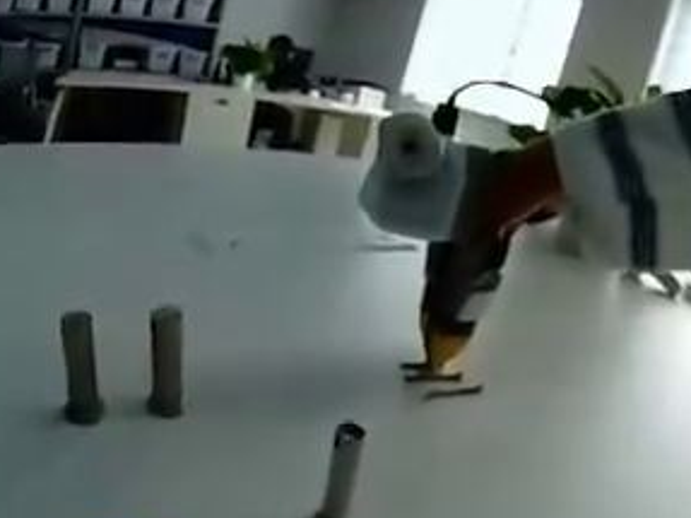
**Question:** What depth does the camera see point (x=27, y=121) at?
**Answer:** The depth is 3723 mm.

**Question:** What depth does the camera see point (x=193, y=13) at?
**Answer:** The depth is 4545 mm.

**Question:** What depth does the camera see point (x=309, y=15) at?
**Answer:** The depth is 5073 mm.

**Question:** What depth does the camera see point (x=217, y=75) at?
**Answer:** The depth is 3688 mm.

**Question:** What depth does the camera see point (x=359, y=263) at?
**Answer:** The depth is 598 mm.

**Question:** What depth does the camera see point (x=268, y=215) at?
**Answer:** The depth is 701 mm.

